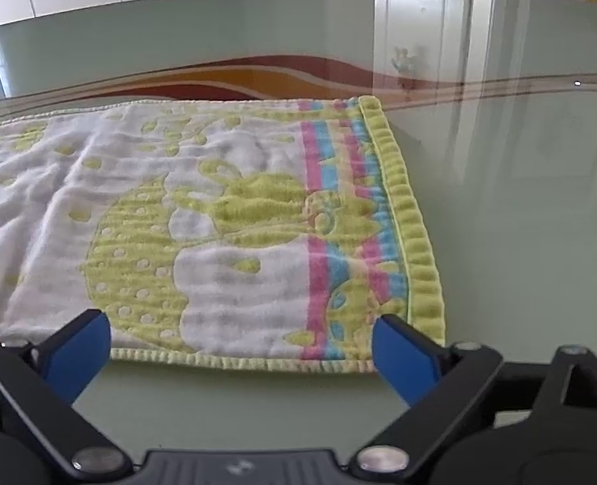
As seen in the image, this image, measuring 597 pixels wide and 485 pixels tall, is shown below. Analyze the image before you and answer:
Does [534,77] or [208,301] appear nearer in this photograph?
[208,301]

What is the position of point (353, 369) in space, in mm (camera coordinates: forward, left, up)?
(199, -24, -54)

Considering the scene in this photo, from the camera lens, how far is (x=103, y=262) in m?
0.24

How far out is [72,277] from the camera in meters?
0.23

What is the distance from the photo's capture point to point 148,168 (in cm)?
30.0

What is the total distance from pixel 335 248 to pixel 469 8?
20.35 inches

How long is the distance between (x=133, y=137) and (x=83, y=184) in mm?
60

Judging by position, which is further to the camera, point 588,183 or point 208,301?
point 588,183

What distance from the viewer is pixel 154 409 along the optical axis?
192mm

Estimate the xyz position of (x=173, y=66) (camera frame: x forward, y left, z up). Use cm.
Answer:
(45.0, 12.3, 17.6)

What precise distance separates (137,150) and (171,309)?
14.1 centimetres

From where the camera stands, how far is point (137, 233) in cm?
25.7

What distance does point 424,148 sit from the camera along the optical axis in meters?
0.33

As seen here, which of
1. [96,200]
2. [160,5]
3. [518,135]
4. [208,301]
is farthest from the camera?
[160,5]

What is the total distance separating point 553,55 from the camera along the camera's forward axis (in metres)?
0.47

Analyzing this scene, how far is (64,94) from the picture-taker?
42.0 cm

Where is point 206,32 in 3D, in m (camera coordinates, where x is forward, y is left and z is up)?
(0.525, 0.104, 0.247)

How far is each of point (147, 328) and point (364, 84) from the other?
11.41 inches

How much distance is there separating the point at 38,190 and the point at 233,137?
135mm

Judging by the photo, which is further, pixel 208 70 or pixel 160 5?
pixel 160 5

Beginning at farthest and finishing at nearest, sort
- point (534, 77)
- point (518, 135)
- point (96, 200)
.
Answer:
point (534, 77), point (518, 135), point (96, 200)

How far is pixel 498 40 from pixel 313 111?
0.30m

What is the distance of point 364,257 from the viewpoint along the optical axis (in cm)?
23.9
